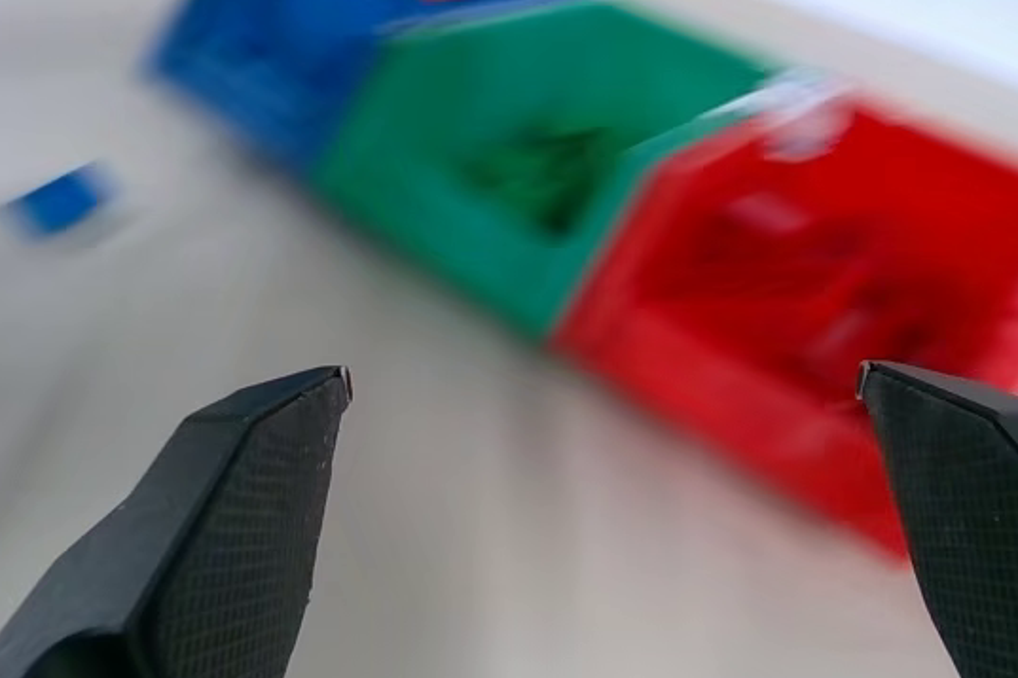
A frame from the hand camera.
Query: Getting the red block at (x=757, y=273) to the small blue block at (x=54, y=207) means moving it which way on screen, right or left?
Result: left
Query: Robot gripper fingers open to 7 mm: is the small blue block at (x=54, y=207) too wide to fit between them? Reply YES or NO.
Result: YES
